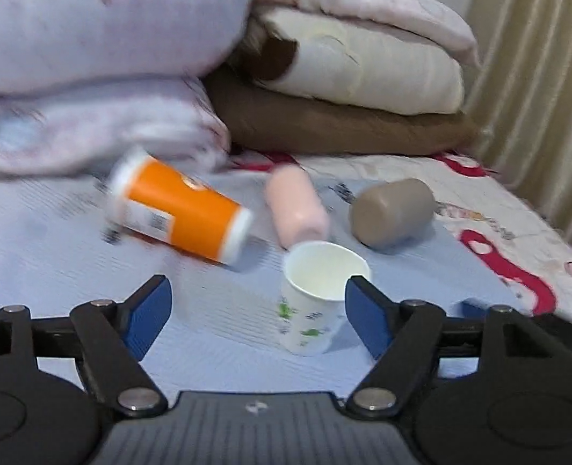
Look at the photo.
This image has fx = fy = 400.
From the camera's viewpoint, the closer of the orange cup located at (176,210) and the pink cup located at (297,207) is the orange cup.
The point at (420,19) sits 27 inches from the camera.
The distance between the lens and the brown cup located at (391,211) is 18 inches.
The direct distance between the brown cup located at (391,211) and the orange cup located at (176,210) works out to 10 inches.
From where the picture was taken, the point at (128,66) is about 16 inches away.
